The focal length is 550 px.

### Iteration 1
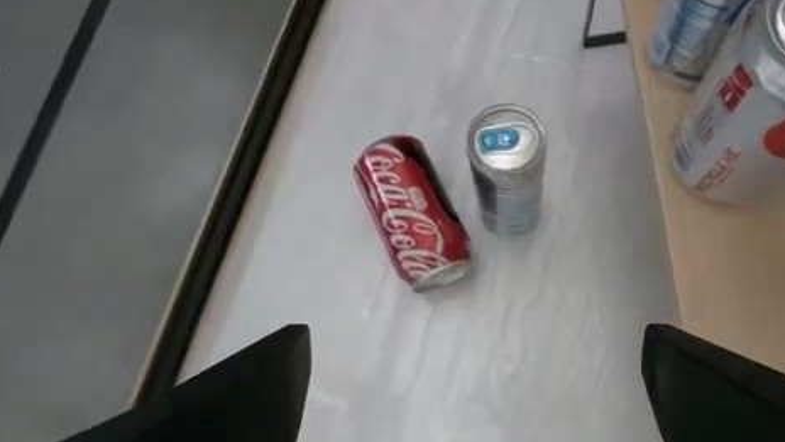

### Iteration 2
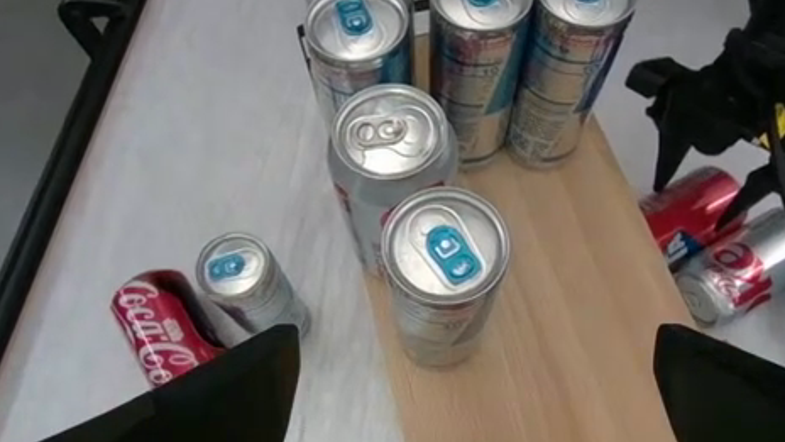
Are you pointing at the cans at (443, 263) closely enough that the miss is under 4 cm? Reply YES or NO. YES.
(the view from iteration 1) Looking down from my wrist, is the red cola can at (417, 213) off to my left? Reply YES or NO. YES.
